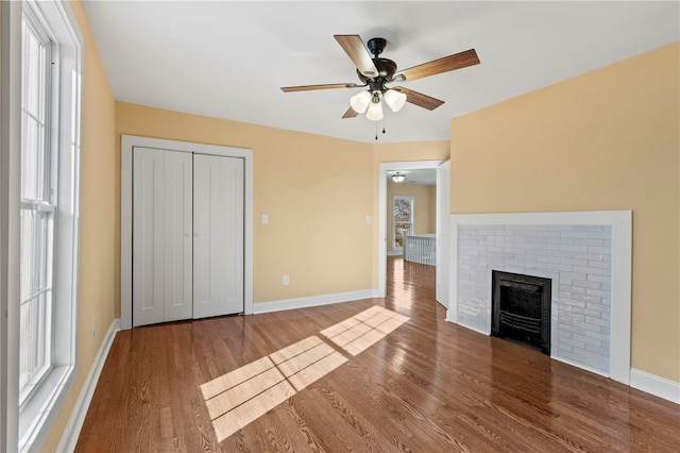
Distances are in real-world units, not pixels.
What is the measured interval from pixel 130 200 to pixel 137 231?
1.09ft

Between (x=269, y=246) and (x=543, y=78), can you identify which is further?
(x=269, y=246)

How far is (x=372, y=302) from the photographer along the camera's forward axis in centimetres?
481

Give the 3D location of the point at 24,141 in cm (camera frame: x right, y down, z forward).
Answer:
(-137, -37, 147)

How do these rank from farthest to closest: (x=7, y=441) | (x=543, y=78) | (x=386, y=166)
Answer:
(x=386, y=166) → (x=543, y=78) → (x=7, y=441)

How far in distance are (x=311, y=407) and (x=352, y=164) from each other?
11.5ft

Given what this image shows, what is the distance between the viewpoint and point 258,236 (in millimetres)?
4242

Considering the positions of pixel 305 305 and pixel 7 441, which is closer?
pixel 7 441

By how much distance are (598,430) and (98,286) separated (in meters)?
3.45

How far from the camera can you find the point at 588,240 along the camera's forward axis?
2.74 metres

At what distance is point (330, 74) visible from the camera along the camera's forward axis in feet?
9.13

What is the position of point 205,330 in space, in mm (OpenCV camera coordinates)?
(-1418, 1093, 3549)

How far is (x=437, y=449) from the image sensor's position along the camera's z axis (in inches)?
68.7

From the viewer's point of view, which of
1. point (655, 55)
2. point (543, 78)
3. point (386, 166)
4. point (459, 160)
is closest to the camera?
point (655, 55)

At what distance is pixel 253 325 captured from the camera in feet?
12.2

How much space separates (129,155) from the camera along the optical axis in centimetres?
353

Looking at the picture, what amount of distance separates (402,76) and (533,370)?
96.8 inches

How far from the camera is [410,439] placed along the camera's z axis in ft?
5.95

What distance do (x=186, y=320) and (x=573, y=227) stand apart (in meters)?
4.00

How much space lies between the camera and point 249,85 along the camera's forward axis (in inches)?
119

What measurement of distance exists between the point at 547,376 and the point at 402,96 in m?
2.36

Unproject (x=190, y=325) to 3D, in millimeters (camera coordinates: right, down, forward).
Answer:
(-1632, 1086, 3678)
